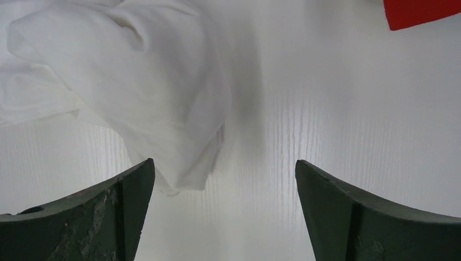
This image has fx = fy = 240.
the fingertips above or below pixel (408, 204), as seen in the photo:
above
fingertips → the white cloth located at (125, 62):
11.0 centimeters
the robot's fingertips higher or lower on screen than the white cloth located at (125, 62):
lower
